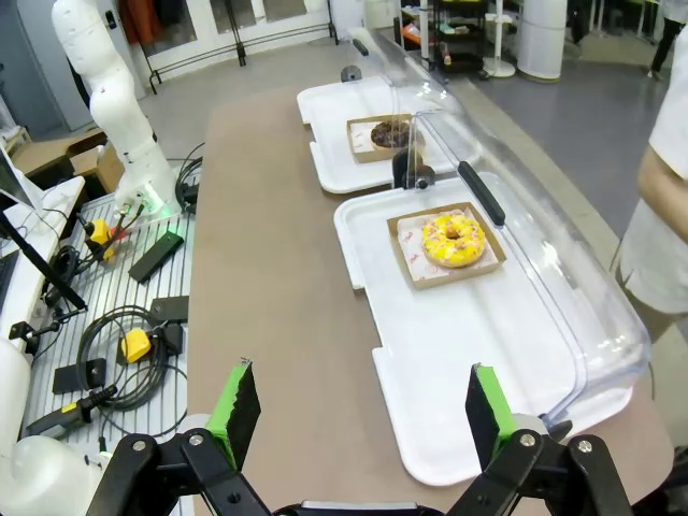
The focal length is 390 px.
Does a rightward nudge carry the cardboard box @ (471, 271) toward the centre or away from the centre of the image? away from the centre
Which edge of the photo, right or left, is the yellow donut nearer to? right
